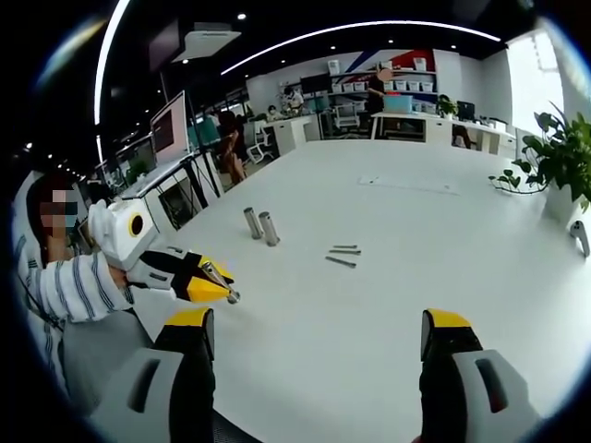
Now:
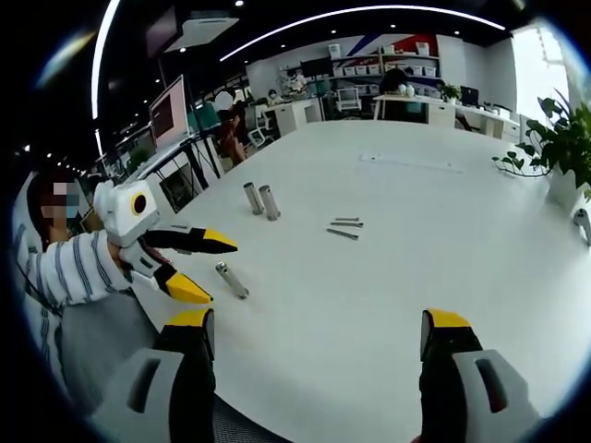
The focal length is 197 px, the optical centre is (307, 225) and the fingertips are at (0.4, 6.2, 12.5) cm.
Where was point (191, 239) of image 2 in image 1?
[186, 265]
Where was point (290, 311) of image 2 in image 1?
[289, 336]
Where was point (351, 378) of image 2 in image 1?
[348, 395]
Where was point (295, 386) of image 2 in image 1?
[294, 402]
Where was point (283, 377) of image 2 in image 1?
[283, 394]
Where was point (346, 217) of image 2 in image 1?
[344, 245]
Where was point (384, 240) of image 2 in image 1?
[381, 267]
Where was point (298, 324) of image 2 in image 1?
[297, 348]
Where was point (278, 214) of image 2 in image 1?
[277, 240]
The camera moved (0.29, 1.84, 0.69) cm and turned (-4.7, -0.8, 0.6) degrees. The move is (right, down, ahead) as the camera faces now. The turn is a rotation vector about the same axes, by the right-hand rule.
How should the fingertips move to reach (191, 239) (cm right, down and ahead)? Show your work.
In image 1: (186, 265)
Lens distortion: too large to triangulate
Depth ~ 20.0 cm
Right of the camera ~ -13.5 cm
Down from the camera ~ 1.6 cm
Offset = (right, down, depth) - fingertips = (-13.5, 1.6, 20.0) - (0.4, 6.2, 12.5) = (-13.9, -4.6, 7.5) cm
Would closing now pinch that exact spot? no
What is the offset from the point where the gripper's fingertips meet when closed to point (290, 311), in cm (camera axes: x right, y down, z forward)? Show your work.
In image 1: (289, 336)
Lens distortion: too large to triangulate
Depth ~ 21.4 cm
Right of the camera ~ -2.0 cm
Down from the camera ~ 10.0 cm
Offset = (right, down, depth) - fingertips = (-2.0, 10.0, 21.4) - (0.4, 6.2, 12.5) = (-2.4, 3.8, 8.9) cm
Would closing now pinch that exact spot? no
